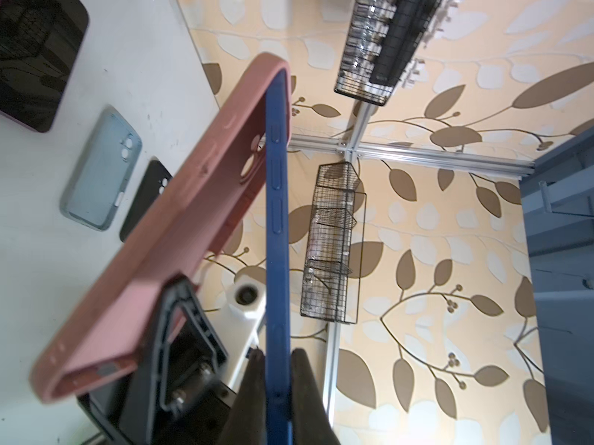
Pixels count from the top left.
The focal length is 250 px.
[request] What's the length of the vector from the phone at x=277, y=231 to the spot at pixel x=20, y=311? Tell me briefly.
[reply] 348 mm
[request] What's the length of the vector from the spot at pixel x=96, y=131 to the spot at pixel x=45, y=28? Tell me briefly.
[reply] 107 mm
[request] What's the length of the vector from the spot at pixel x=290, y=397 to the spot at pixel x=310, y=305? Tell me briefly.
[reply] 497 mm
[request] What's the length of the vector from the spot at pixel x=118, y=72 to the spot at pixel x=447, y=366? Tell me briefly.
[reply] 907 mm
